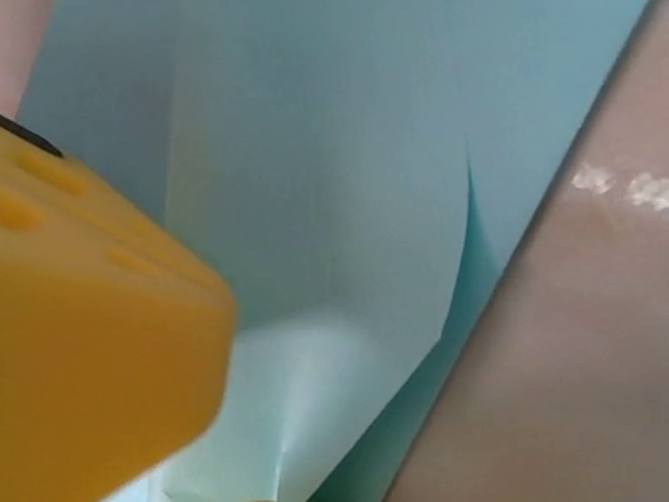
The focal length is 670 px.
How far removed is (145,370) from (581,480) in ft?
0.146

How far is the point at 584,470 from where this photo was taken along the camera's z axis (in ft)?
0.223

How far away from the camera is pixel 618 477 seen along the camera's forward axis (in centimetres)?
6.6

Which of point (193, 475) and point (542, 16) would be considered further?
point (193, 475)

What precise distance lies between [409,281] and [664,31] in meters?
0.035

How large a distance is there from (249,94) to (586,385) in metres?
0.057

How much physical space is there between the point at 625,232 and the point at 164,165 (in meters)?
0.069

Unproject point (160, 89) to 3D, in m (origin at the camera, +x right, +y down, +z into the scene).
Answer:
(-0.028, -0.026, 0.106)

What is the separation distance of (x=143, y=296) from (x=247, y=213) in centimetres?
3.7

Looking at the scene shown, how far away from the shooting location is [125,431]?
5.8cm

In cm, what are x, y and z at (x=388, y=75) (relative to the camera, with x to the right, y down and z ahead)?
(0.6, -2.0, 8.0)

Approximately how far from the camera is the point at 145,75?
4.28 inches

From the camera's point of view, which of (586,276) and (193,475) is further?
(193,475)

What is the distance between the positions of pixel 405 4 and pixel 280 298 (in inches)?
1.57

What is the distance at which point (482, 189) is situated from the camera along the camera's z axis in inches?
2.92

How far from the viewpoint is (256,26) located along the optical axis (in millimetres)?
93

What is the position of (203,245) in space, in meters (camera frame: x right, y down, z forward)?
(-0.020, -0.001, 0.101)

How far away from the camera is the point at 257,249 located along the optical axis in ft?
0.307

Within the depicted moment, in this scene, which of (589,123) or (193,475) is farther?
(193,475)

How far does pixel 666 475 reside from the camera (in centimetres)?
6.4

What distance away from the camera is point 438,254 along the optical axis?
0.077 m
